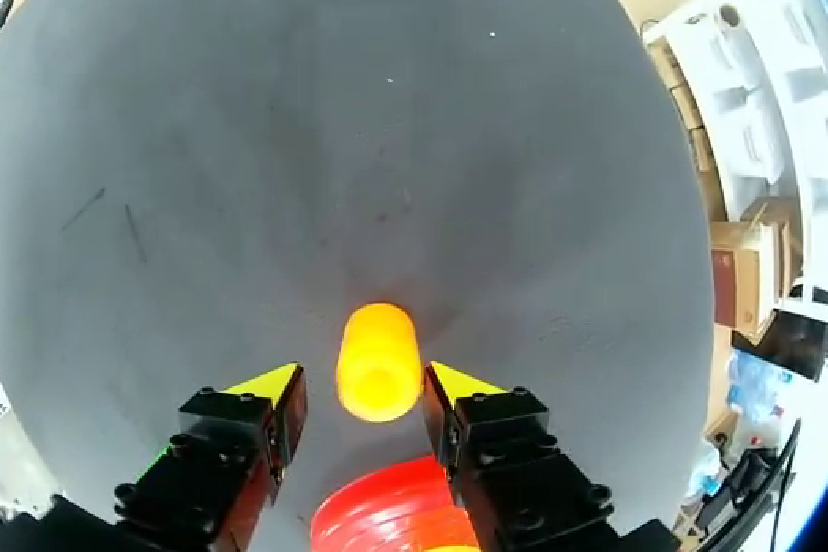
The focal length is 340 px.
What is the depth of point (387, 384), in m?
0.097
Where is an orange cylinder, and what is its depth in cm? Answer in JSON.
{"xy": [379, 372], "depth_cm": 9.7}
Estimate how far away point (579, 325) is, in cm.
14.3
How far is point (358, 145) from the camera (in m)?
0.141
